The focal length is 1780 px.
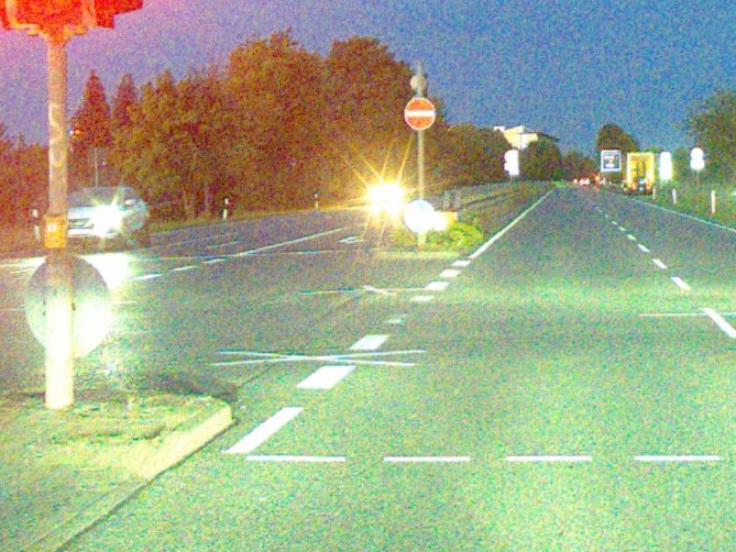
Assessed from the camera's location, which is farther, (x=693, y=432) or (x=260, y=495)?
(x=693, y=432)

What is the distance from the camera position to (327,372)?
570 inches

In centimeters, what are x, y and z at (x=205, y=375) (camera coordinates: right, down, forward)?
(-126, 74, 1430)

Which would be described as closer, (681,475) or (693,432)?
(681,475)

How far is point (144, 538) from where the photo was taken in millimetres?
7913

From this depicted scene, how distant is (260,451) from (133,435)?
70 centimetres

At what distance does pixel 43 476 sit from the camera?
9.20 metres

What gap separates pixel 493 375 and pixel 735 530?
21.2 feet

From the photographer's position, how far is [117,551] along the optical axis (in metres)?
7.58

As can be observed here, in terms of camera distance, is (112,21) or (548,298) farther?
(548,298)

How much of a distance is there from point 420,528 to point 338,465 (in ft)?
5.58

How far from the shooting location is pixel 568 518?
8.08 m

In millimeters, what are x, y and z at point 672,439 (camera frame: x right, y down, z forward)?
(1810, 933, 10510)

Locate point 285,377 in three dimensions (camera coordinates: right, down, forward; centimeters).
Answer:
(-63, 75, 1414)

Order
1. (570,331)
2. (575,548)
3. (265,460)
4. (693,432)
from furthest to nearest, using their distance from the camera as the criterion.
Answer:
(570,331)
(693,432)
(265,460)
(575,548)

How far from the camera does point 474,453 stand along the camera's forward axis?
1017cm

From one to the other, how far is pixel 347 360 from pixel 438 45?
20168 mm

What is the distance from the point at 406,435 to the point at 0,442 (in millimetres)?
2331

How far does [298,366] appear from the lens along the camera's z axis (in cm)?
1512

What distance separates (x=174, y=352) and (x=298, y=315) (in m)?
4.17

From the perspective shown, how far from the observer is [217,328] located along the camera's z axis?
62.8ft

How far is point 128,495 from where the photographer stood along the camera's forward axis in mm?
8852

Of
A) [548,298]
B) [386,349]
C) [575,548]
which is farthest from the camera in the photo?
[548,298]
